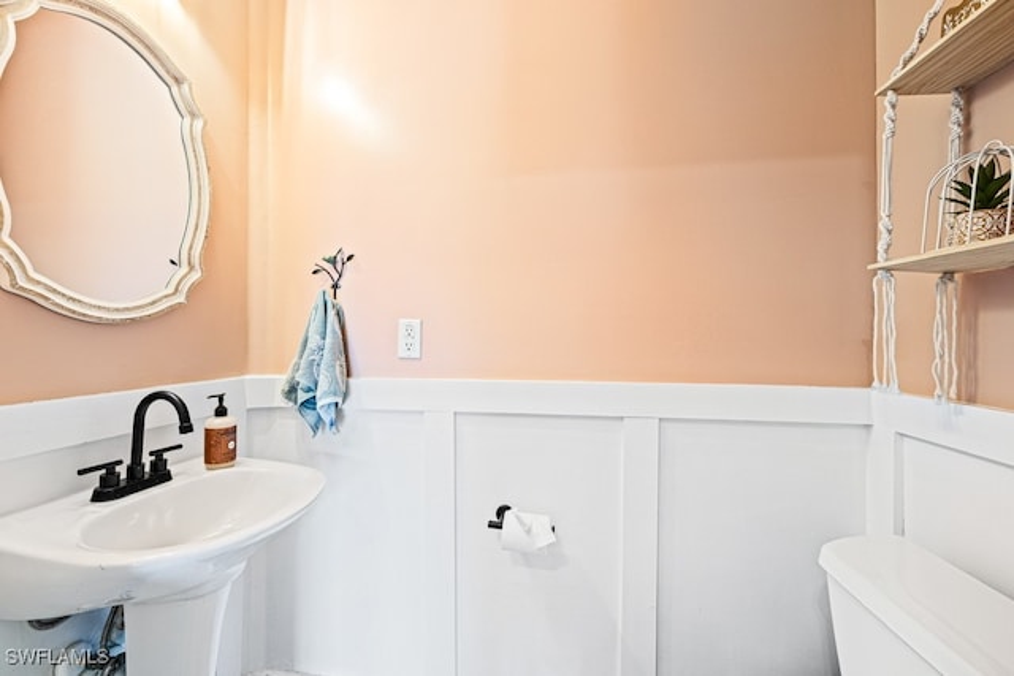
Planning a pinch grasp on the potted plant located at [979, 203]: how wide is it, in inches? Round it.

I'd put it at 4 in.

Looking at the picture, what's the actual width of the soap dispenser located at [219, 437], in inches? Round it.

It measures about 3 in.

Report the longest visible dimension of the soap dispenser located at [219, 437]. In inches, please. Round it.

close to 7 in

What's the end-to-end length of the potted plant located at [979, 203], in inches? Round it.

That's around 6 in.

Could you figure out which of the soap dispenser located at [219, 437] and the potted plant located at [979, 203] is farther away?

the soap dispenser

Work out how long the black faucet located at [137, 455] is. In inches, please. Round it.

Roughly 10 in.

Estimate how far from the lens the black faucet located at [137, 455] is. In inches, please. Round it.

Roughly 43 in.

